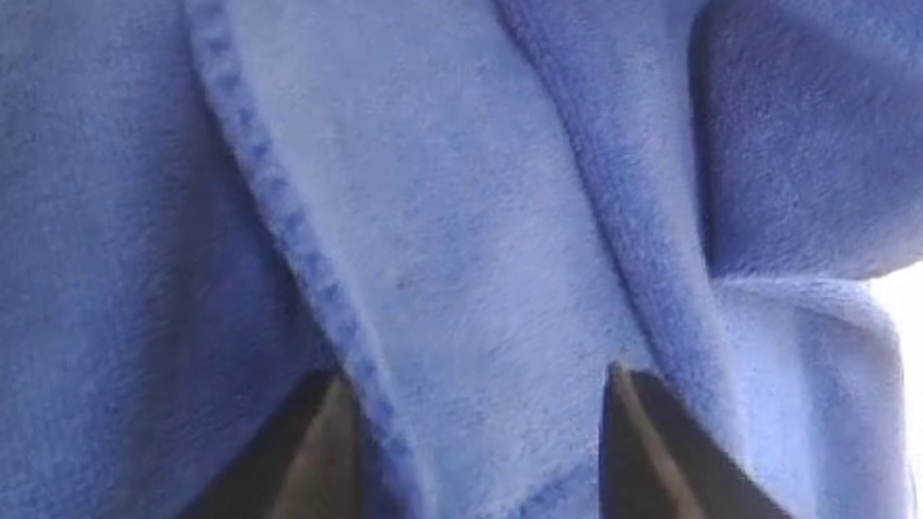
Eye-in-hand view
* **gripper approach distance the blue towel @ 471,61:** 2.5 in
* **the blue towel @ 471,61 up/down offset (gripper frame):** up: 1.2 in
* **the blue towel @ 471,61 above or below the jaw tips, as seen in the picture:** above
